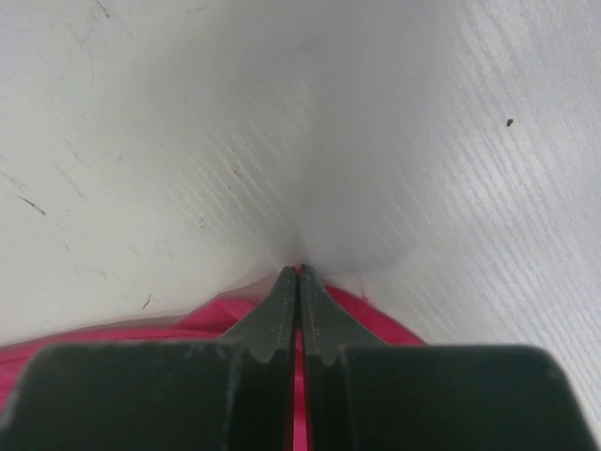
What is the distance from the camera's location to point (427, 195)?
0.121m

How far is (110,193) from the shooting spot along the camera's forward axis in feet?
0.499

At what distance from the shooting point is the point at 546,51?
93mm

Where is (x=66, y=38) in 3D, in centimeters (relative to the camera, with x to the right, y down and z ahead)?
(-7.8, -6.4, 12.1)

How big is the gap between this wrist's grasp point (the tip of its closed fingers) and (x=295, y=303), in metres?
0.042

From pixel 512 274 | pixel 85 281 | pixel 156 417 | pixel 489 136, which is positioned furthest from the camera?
pixel 85 281

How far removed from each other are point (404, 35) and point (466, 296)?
94 millimetres

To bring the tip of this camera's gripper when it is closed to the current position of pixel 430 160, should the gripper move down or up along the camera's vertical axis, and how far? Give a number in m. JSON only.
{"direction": "up", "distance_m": 0.040}

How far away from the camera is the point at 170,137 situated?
132mm

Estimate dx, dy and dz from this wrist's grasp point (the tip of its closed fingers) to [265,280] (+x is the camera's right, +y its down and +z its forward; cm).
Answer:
(-1.4, 0.4, 0.9)

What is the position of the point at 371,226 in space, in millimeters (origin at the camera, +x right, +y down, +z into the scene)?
(25, -1, 132)

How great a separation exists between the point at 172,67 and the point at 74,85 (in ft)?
0.134

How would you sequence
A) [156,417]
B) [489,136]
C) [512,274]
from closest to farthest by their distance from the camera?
[156,417] → [489,136] → [512,274]

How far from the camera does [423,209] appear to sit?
0.408ft

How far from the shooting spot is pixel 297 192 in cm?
13.2

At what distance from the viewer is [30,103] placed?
0.452ft

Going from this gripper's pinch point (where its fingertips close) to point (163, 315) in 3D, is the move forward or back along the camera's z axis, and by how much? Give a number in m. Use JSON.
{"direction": "forward", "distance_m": 0.038}

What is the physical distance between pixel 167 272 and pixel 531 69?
0.512ft

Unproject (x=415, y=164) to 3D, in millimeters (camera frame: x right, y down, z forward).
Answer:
(36, -21, 117)

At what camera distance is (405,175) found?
0.119 metres

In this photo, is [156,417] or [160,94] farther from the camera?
[160,94]

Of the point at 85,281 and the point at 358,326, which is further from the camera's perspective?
the point at 85,281

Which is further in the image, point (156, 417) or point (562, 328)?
point (562, 328)

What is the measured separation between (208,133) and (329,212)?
5.1cm

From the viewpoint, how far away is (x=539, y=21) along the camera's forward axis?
9.1 centimetres

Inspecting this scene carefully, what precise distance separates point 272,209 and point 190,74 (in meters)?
0.054

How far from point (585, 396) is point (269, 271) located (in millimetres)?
141
